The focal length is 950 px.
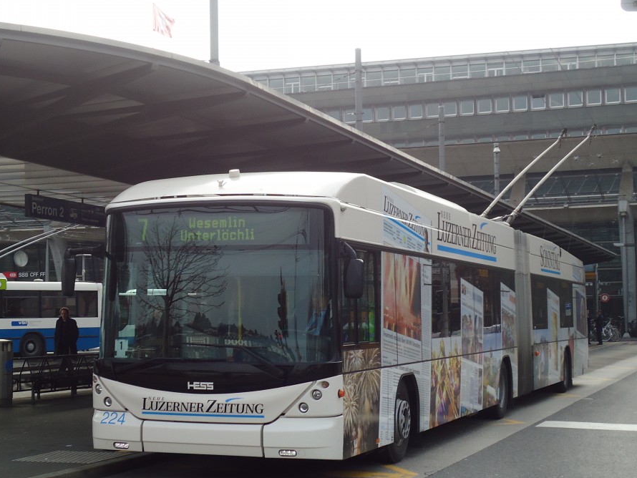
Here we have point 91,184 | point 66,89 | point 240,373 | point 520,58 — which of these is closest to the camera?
point 240,373

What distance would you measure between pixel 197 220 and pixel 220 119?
4.10 meters

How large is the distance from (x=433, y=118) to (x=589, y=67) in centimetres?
1152

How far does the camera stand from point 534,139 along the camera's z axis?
171ft

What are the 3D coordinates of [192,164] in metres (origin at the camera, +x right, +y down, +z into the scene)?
(-2.14, -1.27, 16.09)

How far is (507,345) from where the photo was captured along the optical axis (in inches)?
584

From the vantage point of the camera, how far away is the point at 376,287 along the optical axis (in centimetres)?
953

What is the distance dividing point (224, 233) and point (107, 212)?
4.45ft

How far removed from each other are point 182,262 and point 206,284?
0.36 m

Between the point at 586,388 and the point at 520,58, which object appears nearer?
the point at 586,388

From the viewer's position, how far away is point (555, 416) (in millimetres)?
15013

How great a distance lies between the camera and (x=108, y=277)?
29.7ft

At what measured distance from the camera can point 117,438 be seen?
28.5 ft

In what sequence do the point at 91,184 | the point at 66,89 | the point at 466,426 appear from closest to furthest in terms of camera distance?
the point at 66,89 < the point at 466,426 < the point at 91,184

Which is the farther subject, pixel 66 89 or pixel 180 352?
pixel 66 89

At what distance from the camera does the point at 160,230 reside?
9027 millimetres

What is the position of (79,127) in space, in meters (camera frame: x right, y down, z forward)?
(-3.24, -1.52, 12.86)

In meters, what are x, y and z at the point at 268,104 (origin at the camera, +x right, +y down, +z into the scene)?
(-0.62, -1.68, 11.87)

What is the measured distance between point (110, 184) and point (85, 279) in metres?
41.5

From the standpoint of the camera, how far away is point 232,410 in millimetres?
8358

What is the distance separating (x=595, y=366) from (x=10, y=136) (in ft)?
70.3

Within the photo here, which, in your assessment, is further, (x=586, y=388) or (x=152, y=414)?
(x=586, y=388)

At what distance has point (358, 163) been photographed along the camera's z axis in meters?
15.9
